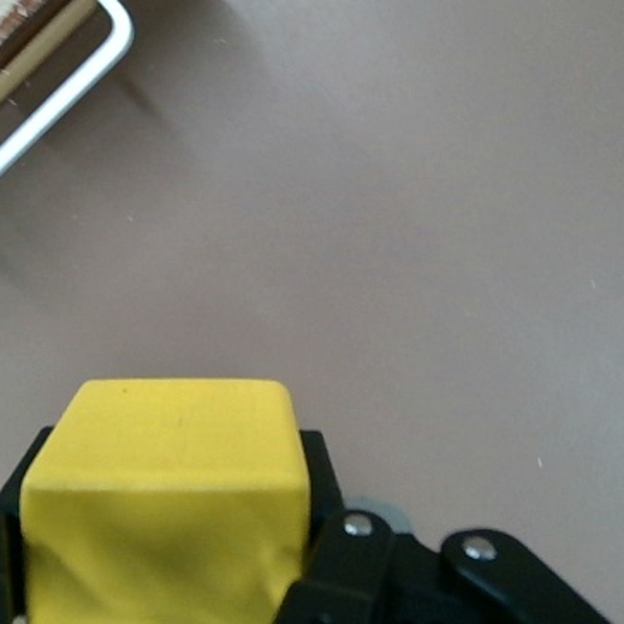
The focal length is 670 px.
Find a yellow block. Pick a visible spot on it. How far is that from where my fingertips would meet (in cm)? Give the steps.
Where the fingertips would meet: at (185, 466), depth ≈ 16.4 cm
Yellow block: at (165, 497), depth ≈ 11.3 cm
Ahead = object depth - fingertip depth = 11.3 - 16.4 = -5.1 cm
Right of the fingertips ≈ 0.0 cm
Down from the fingertips ≈ -1.3 cm
Straight-line distance = √(ahead² + right² + down²) = √((-5.1)² + 0.0² + (-1.3)²) = 5.3 cm
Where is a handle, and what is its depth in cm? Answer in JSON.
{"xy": [97, 66], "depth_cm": 35.7}
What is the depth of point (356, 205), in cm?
50.3
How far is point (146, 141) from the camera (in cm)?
51.0
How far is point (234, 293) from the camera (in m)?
0.516
